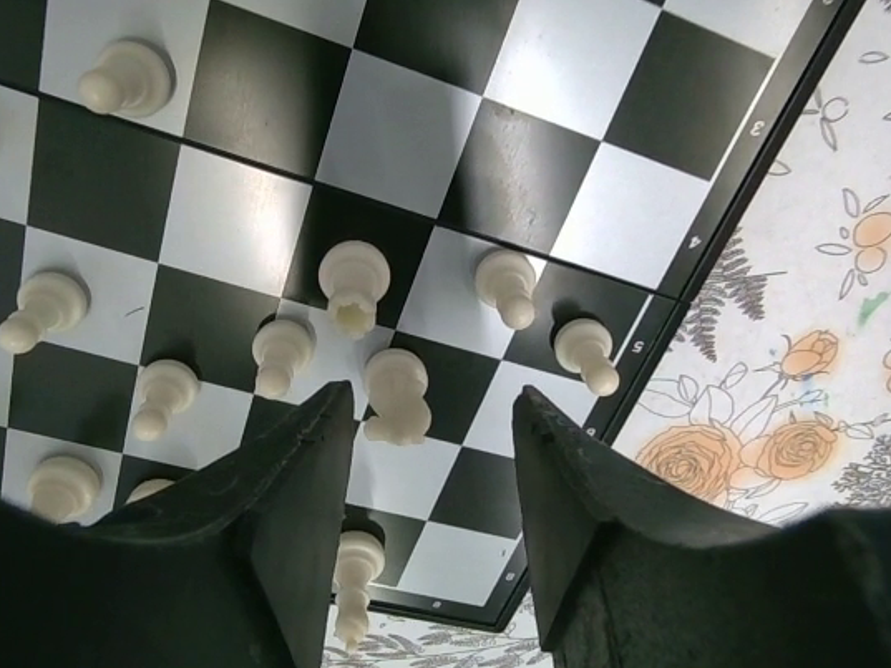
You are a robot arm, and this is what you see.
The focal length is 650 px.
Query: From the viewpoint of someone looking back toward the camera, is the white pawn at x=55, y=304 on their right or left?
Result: right
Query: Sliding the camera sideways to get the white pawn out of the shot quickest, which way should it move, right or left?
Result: right
